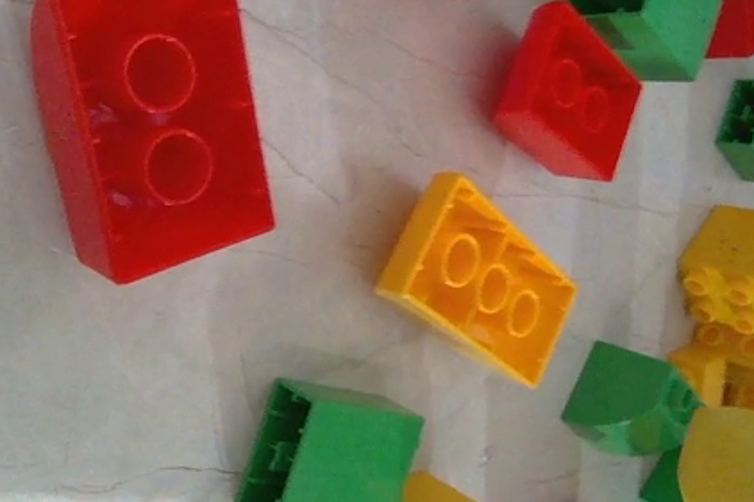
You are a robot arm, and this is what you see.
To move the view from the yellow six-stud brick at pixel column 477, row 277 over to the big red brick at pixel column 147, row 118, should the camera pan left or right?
left
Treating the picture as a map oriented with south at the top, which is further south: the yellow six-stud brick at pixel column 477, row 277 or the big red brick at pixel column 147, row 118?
the big red brick
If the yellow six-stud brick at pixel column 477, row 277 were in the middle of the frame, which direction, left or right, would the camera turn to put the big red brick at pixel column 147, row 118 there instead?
left
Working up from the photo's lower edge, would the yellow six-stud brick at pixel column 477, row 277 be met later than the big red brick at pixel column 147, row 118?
no
